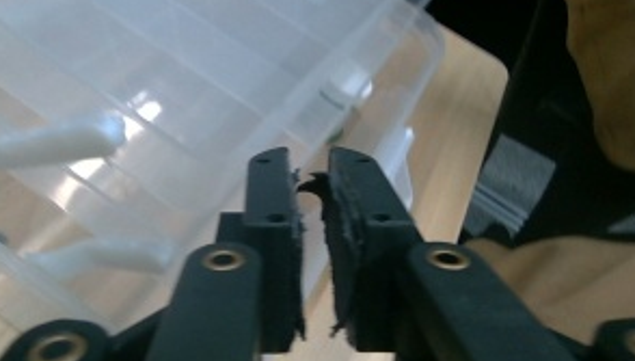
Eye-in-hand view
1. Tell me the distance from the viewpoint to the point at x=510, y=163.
About 163.8 cm.
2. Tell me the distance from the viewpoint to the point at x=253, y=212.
About 8.9 cm.
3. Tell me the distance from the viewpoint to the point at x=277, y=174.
About 10.7 cm.
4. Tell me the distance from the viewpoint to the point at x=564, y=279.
About 33.5 cm.
